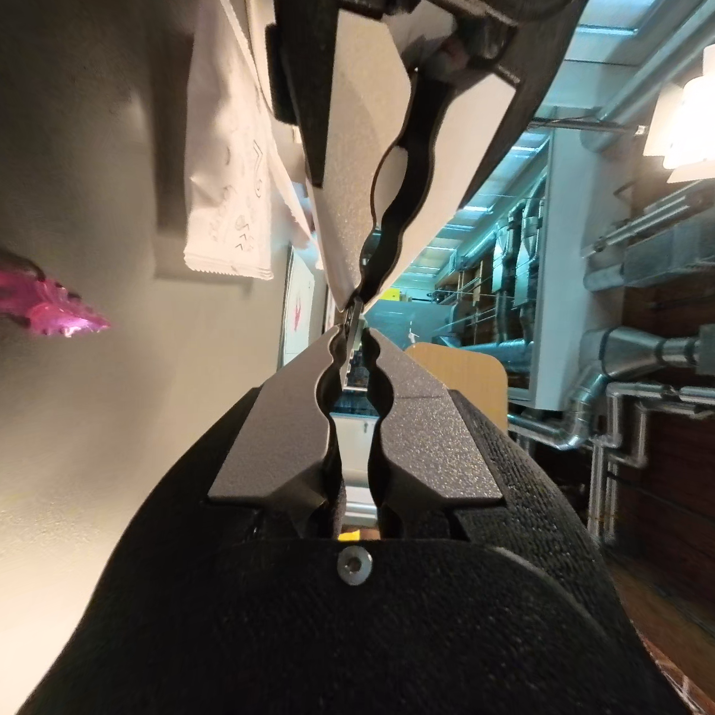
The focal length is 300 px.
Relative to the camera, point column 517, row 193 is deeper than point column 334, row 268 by 428.8 centimetres.
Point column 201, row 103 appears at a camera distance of 10.9 centimetres.
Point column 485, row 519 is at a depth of 6.0 centimetres.
